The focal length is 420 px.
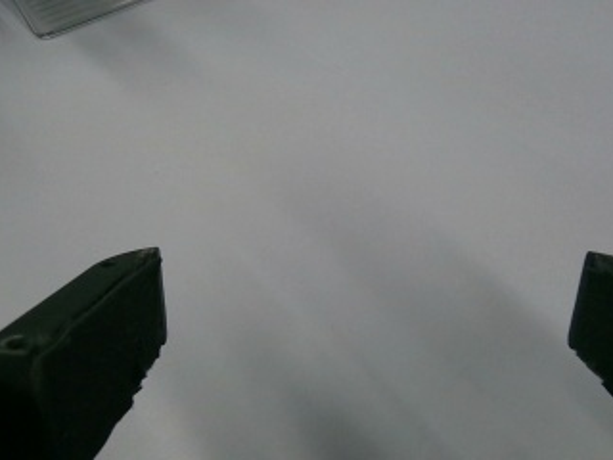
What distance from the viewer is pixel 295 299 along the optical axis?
0.537 feet

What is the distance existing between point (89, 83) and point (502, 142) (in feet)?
0.786

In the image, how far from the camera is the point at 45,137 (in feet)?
0.748

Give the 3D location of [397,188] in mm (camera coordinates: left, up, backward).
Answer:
(-43, 19, -194)

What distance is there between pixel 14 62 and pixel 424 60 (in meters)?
0.258

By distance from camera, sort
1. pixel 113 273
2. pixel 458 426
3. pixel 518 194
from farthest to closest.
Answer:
pixel 518 194 → pixel 458 426 → pixel 113 273

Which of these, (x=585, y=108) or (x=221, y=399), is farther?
(x=585, y=108)

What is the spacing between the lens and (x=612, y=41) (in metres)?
0.260

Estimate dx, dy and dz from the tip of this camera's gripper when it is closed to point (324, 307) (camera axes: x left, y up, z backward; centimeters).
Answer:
(0.7, -2.3, -4.9)

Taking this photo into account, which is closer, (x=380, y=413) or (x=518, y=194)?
(x=380, y=413)

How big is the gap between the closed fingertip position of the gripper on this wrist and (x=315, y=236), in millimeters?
70

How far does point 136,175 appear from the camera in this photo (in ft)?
0.682

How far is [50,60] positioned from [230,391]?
24.8cm

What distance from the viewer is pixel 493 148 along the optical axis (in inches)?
8.14

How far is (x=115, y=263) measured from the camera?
0.270 ft

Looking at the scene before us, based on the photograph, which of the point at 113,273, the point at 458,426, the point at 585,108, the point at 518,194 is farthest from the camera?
the point at 585,108

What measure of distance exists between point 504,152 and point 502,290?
80 mm

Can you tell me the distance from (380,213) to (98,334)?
13.7 centimetres

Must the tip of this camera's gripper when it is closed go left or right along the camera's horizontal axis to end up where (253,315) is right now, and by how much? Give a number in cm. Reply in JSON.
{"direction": "left", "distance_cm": 3.4}

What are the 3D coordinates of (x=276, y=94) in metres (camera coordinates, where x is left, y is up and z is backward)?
(0.017, 0.077, -0.239)

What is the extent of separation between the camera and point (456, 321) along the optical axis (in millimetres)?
155

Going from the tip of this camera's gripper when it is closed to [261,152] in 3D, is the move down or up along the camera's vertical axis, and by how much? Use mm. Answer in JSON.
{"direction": "up", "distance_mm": 46}

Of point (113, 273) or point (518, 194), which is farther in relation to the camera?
point (518, 194)

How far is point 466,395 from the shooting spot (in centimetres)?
13.9

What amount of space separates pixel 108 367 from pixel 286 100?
192 mm

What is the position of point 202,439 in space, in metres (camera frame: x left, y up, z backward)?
(0.034, -0.068, -0.137)

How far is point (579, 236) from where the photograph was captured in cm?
17.4
